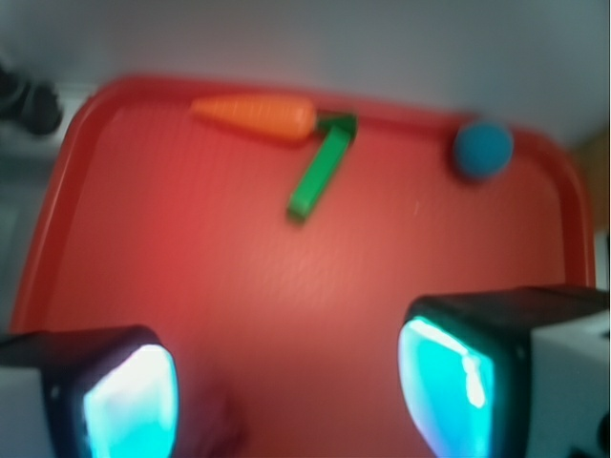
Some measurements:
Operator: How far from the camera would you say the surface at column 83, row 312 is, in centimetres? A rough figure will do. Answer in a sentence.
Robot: Seen from the camera, the surface at column 83, row 312 lies at a depth of 21 cm.
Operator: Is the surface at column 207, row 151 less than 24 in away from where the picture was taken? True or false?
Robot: true
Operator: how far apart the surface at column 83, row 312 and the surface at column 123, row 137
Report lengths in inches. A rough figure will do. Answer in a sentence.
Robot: The direct distance between the surface at column 83, row 312 and the surface at column 123, row 137 works out to 5 in.
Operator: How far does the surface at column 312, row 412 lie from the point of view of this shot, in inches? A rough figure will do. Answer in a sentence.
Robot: Measured from the camera, the surface at column 312, row 412 is 8 in away.
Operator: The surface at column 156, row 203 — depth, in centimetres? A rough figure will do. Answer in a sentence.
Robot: The depth of the surface at column 156, row 203 is 23 cm.
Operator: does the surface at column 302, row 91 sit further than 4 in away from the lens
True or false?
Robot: true
